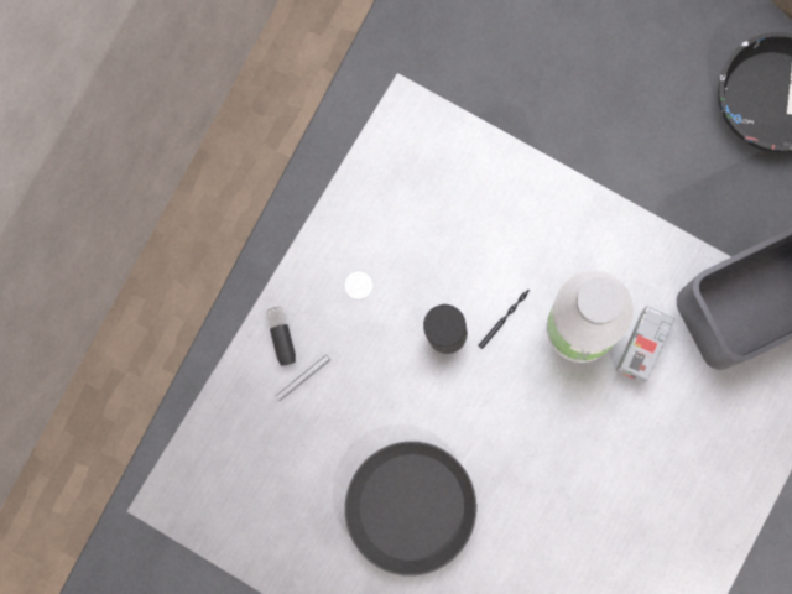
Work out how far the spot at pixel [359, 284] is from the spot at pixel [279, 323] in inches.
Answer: Around 2.7 inches.
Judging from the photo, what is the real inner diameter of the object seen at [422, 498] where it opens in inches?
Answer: Around 3.8 inches.
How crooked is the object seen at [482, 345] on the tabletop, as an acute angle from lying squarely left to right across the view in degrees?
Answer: Around 49°.
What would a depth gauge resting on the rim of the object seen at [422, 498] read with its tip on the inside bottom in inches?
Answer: Around 0.5 inches.
